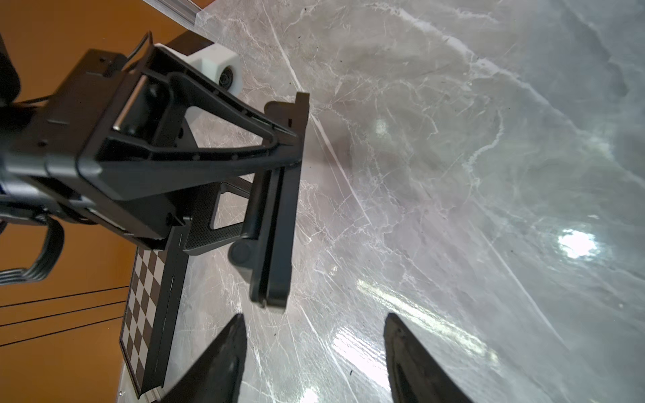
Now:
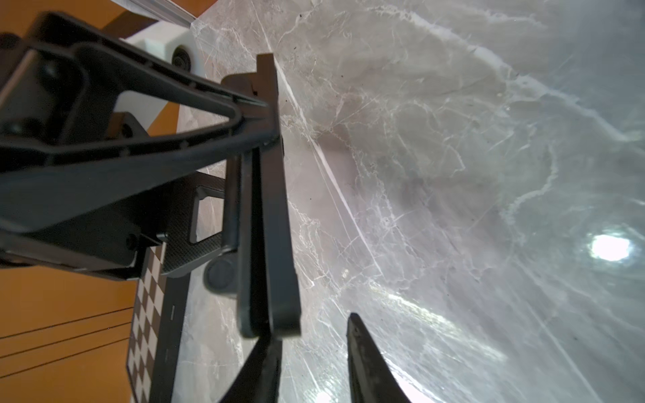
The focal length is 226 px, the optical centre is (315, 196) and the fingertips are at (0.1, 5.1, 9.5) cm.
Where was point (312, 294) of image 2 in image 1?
[310, 248]
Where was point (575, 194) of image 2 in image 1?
[514, 145]
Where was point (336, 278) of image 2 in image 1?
[331, 232]
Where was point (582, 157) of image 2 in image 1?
[519, 118]
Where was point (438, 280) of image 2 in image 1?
[415, 222]
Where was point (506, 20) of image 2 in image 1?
[471, 16]
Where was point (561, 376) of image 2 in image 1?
[502, 280]
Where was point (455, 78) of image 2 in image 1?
[432, 61]
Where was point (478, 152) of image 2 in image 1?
[448, 118]
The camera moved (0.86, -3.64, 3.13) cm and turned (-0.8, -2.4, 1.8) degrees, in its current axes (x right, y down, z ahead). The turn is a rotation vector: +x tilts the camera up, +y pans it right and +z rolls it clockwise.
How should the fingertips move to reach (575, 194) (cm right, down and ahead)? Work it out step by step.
Same point in image 1: (514, 145)
Lens distortion: small
Corrected for the turn = (514, 145) rotated by (0.8, 2.4, -1.8) degrees = (530, 133)
Disparity in y = 133 - 194 = -61 px
Pixels from centre = 133 - 196 = -63 px
Depth = (focal length × move down - pixels from centre × move ahead) / disparity = (226 × (-3.64) - (-63) × 3.13) / (-61) = (-822.64 - (-197.19)) / (-61) = -625.45 / (-61) = 10.3 cm
Right of the camera = (x - centre x) × depth / focal length = (575 - 315) × 10.3 / 226 = 11.8 cm
Down from the camera = (y - centre y) × depth / focal length = (194 - 196) × 10.3 / 226 = -0.1 cm
Offset = (right, down, depth) - fingertips = (11.8, -0.1, 10.3) - (0.1, 5.1, 9.5) = (11.7, -5.2, 0.8) cm
Between the fingers? no
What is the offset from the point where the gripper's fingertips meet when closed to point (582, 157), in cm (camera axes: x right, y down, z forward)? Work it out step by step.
Same point in image 1: (519, 118)
Lens distortion: small
Corrected for the turn = (519, 118) rotated by (0.8, 2.4, -1.8) degrees = (535, 104)
Disparity in y = 104 - 157 = -53 px
Pixels from centre = 104 - 196 = -92 px
Depth = (focal length × move down - pixels from centre × move ahead) / disparity = (226 × (-3.64) - (-92) × 3.13) / (-53) = (-822.64 - (-287.96)) / (-53) = -534.68 / (-53) = 10.1 cm
Right of the camera = (x - centre x) × depth / focal length = (582 - 315) × 10.1 / 226 = 11.9 cm
Down from the camera = (y - centre y) × depth / focal length = (157 - 196) × 10.1 / 226 = -1.7 cm
Offset = (right, down, depth) - fingertips = (11.9, -1.7, 10.1) - (0.1, 5.1, 9.5) = (11.8, -6.8, 0.6) cm
Between the fingers? no
